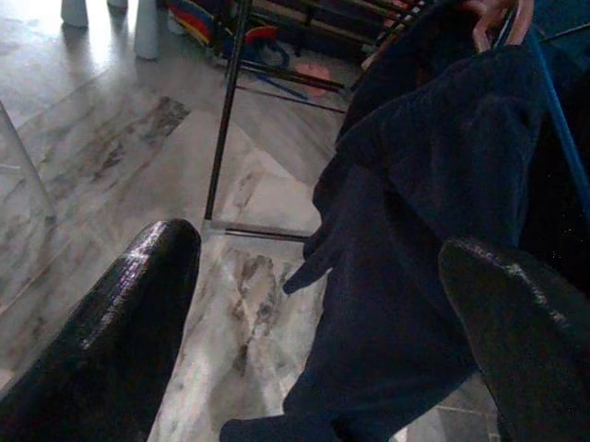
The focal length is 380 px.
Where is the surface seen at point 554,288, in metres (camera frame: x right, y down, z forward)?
(0.047, 0.013, 0.068)

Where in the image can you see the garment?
(415, 230)

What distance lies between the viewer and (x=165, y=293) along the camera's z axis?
3.00 inches

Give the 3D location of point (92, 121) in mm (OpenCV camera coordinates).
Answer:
(-537, -259, 978)

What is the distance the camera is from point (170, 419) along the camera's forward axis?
0.660 meters

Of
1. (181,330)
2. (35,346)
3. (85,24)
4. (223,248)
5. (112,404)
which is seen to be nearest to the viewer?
(112,404)

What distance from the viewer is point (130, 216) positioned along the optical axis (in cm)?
85.9

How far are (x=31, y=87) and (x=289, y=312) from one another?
2.903 ft

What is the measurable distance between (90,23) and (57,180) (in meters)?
0.646

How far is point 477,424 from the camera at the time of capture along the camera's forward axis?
0.868m

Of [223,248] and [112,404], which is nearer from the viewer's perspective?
[112,404]

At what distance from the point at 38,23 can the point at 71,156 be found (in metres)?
0.533

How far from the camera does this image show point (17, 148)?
601 mm

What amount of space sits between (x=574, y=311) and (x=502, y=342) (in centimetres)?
1.6

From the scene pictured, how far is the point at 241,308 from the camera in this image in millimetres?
826

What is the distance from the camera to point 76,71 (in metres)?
1.058

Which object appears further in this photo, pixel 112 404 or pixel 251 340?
pixel 251 340

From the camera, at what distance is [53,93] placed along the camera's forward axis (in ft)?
3.234
